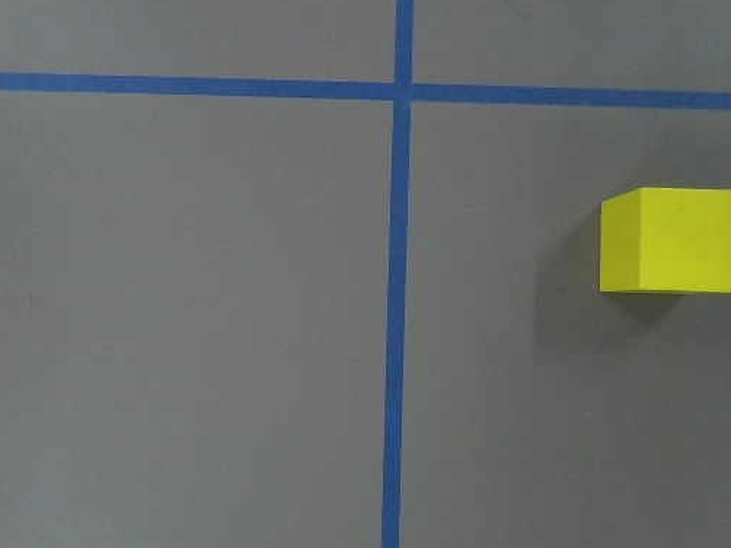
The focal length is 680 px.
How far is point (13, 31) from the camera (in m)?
0.38
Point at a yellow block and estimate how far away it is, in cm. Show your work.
Pixel: (670, 239)
Edges: (669, 188), (669, 293)
Span in the image = 293 - 188 = 105 px
True span: about 5.1 cm
Distance = focal length * true span / span in the image = 680 * 5.1 / 105 = 33.0 cm
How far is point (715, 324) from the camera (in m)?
0.38
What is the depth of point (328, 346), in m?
0.38
